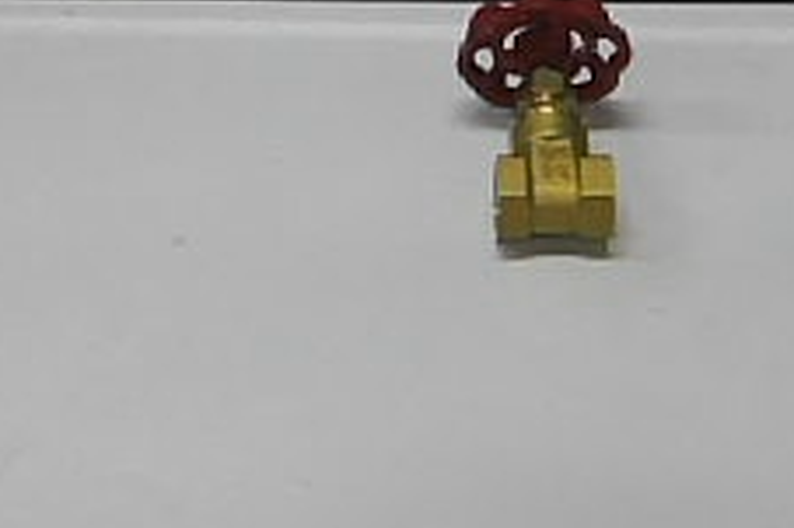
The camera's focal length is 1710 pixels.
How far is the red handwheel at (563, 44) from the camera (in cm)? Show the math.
Physical span ≈ 5.2 cm
Edge pixels: (458, 49), (626, 42)
Span in pixels = √((626 − 458)² + (49 − 42)²) = 168 px
Distance = focal length × physical span ÷ span in pixels = 1710 × 5.2 ÷ 168 = 52.9 cm
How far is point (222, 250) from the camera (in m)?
0.49
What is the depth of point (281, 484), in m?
0.43
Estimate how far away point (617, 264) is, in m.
0.49
